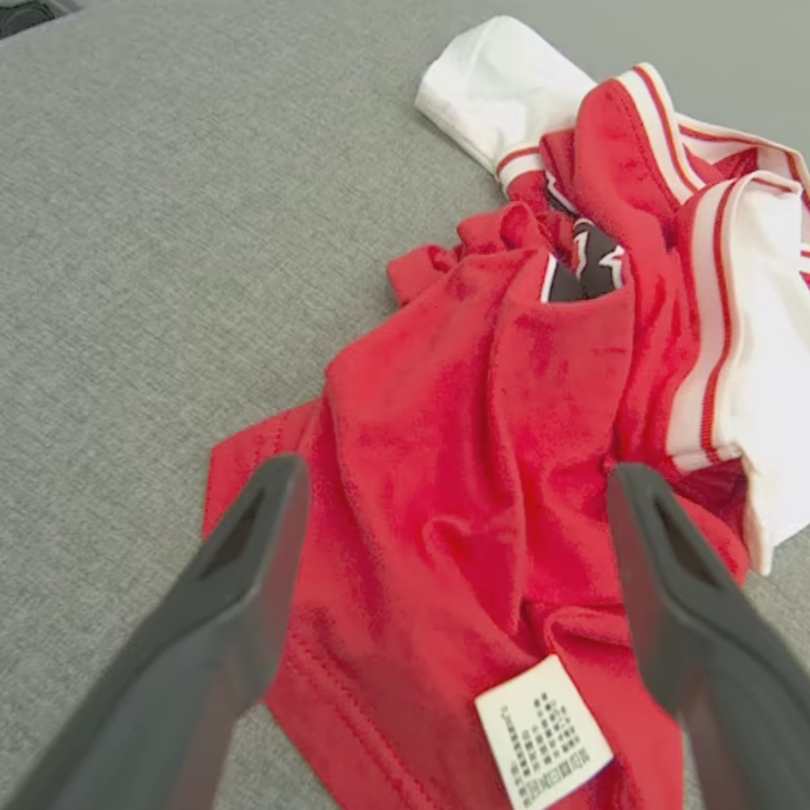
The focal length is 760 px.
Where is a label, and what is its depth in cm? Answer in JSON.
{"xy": [543, 736], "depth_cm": 14.9}
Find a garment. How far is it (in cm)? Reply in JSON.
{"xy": [450, 580], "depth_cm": 15.9}
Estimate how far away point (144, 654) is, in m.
0.070
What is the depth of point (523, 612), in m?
0.175
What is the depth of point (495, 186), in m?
0.285
